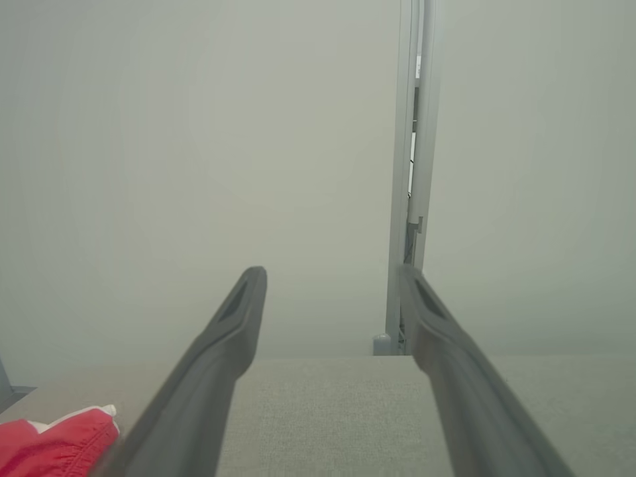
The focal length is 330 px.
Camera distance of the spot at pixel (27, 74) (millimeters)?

609

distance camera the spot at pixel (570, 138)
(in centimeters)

57.7

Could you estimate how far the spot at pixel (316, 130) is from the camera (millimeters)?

605

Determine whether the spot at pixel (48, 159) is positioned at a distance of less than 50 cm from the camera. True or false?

false

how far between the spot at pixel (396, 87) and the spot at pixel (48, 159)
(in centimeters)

68.8

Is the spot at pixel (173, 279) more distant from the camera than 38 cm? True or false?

true

